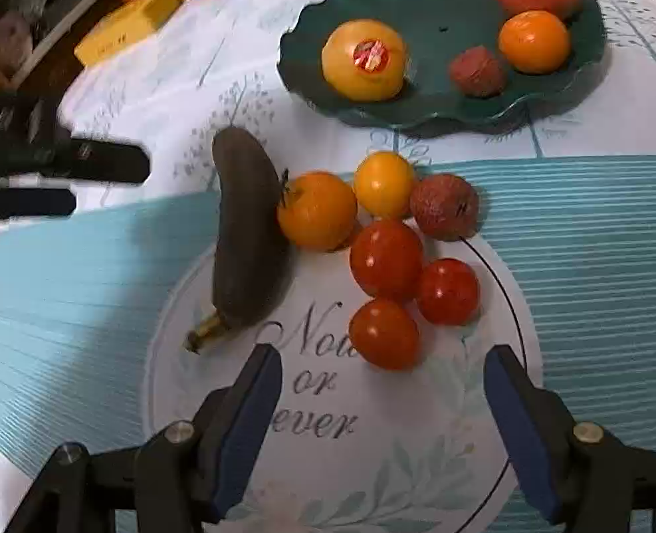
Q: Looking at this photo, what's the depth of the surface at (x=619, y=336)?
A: 138 mm
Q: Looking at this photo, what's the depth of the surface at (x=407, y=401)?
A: 162 mm
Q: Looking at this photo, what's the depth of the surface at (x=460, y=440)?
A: 147 mm
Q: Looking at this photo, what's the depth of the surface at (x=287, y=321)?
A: 200 mm
